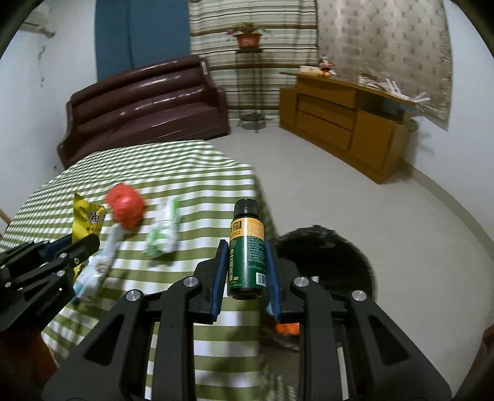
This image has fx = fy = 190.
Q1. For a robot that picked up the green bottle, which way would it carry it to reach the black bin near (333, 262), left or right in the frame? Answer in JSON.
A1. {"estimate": "right"}

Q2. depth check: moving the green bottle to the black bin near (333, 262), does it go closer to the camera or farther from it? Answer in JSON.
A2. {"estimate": "farther"}

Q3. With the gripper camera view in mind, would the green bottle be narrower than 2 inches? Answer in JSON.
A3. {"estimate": true}

